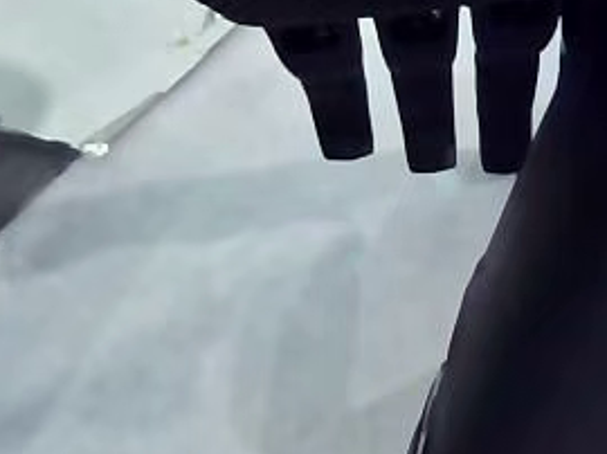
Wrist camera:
For this image, is the spot at pixel x=118, y=156 less than 10 cm away from the camera?
No
Tell me the distance from the viewpoint to the spot at pixel x=509, y=237. No need to be exact.
6 cm.
58 cm — is the spot at pixel x=55, y=362 closer than that to the camera?
Yes
What's the depth of the spot at pixel x=320, y=295 in this frame? No need to be exact.
25 cm from the camera.
How far away from the viewer does the spot at pixel x=113, y=367 sit? No need to be exact.
It's 32 cm away.
How far away does the spot at pixel x=300, y=300 sit from the point where this was shot? No need to be exact.
26 cm.
